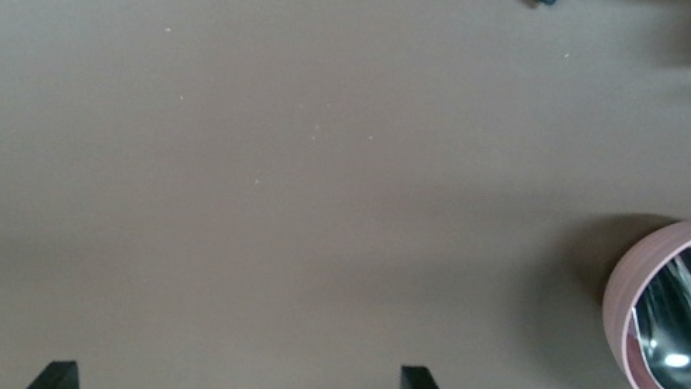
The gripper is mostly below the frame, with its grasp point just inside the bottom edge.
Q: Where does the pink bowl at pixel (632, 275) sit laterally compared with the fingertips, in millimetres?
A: 321 mm right
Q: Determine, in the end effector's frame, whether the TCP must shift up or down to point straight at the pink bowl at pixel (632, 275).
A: down
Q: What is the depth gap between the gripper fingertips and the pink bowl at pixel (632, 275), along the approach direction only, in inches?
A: 11.8 in
